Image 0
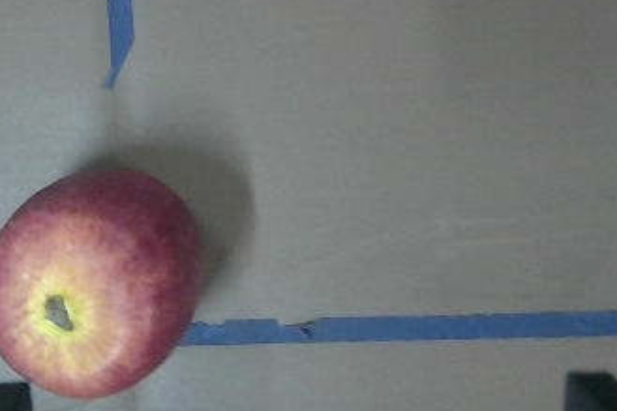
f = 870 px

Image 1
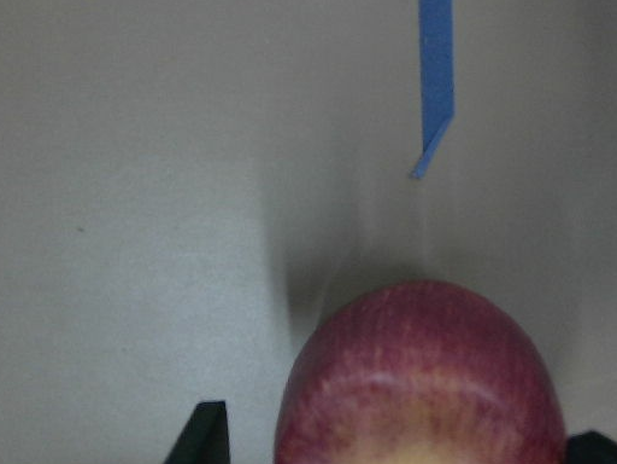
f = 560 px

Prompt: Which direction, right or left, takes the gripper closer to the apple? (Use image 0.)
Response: left

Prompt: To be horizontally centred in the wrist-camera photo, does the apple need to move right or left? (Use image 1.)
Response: left

